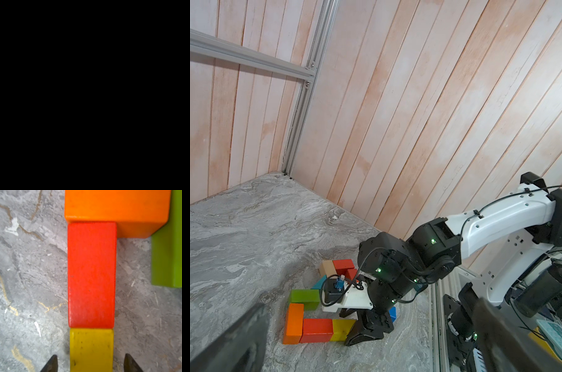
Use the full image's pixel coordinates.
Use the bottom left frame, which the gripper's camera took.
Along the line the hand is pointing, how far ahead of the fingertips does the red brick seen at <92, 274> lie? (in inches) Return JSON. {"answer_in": 0.3}
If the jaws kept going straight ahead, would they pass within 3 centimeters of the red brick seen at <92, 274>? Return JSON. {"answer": false}
